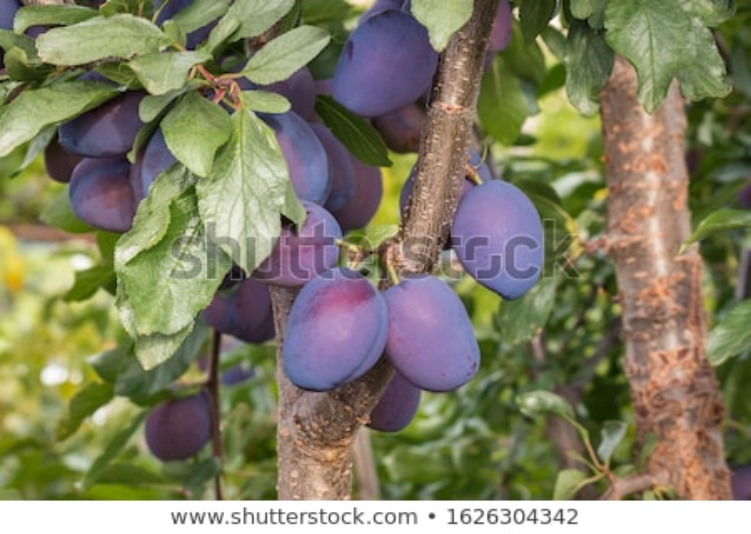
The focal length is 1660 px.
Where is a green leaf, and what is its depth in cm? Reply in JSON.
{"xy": [246, 192], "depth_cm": 64.6}
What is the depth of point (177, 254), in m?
0.673
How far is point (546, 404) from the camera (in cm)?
93.8
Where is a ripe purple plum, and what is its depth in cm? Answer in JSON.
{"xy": [334, 331], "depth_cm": 67.3}
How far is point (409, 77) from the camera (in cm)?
75.3
